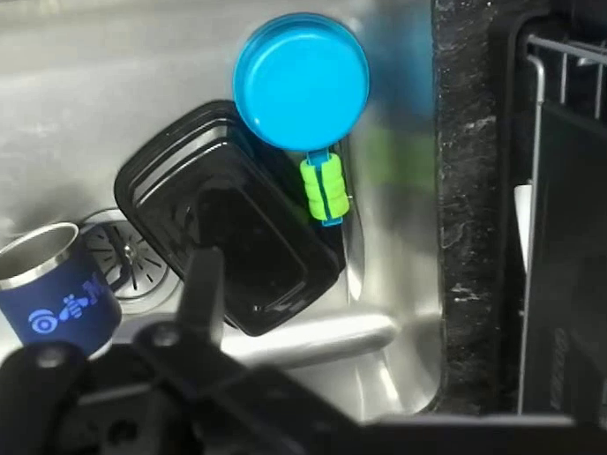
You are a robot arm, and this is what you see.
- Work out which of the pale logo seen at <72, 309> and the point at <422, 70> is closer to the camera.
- the point at <422, 70>
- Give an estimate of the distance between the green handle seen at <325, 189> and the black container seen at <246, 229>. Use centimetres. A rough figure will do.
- approx. 8 cm
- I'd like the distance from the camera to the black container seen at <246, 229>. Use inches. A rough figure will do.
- approx. 22 in
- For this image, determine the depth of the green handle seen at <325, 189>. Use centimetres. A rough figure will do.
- approx. 58 cm
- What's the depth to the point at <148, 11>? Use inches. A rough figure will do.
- approx. 20 in
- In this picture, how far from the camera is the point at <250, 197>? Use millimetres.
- approx. 554 mm
